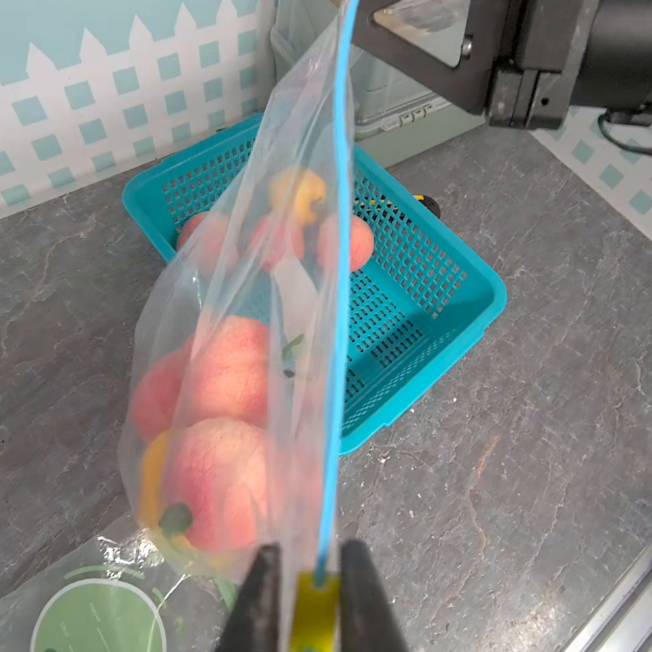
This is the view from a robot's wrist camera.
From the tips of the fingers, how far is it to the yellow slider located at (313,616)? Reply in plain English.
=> The yellow slider located at (313,616) sits 0.015 m from the gripper's fingertips.
